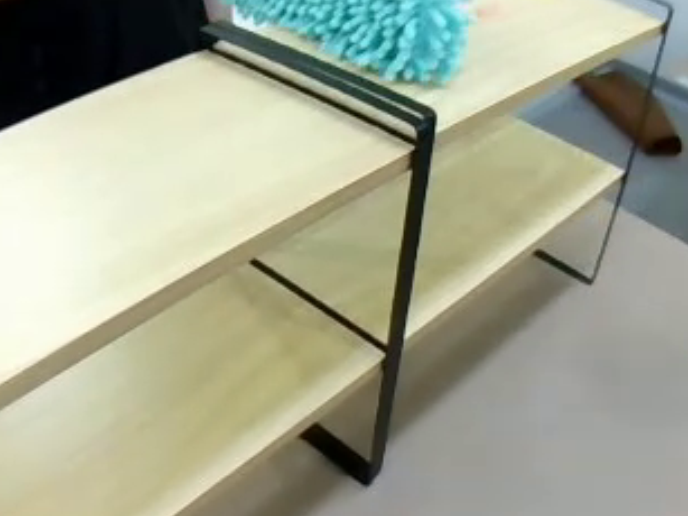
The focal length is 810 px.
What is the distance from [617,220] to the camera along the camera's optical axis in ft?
3.493

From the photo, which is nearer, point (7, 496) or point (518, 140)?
point (7, 496)

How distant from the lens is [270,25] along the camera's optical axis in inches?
24.61

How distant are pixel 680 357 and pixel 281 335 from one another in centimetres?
49.9

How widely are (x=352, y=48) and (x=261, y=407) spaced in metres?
0.264

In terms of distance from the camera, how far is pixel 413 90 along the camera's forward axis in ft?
1.833

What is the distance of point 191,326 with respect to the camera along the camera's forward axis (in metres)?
0.616

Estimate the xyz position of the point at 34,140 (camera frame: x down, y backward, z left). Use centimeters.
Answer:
(-7.7, -47.7, 18.9)

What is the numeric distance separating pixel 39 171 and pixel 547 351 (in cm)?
58.6

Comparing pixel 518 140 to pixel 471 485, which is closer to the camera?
pixel 471 485

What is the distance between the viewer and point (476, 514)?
2.255 feet

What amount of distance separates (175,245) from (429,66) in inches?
9.78

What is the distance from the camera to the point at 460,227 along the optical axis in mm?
746

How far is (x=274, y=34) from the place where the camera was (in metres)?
0.620

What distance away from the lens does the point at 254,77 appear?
21.77 inches

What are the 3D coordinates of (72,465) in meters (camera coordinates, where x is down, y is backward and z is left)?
(0.134, -0.503, 0.179)

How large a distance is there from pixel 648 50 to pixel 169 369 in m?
3.161

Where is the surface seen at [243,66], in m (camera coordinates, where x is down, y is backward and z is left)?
(-0.137, -0.567, 0.069)

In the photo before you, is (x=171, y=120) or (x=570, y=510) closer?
(x=171, y=120)

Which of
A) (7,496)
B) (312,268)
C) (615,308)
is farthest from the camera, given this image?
(615,308)

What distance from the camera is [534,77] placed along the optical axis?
0.599m

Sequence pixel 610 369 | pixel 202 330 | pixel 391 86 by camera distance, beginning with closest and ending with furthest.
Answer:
pixel 391 86 → pixel 202 330 → pixel 610 369

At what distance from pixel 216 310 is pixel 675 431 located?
0.485 metres
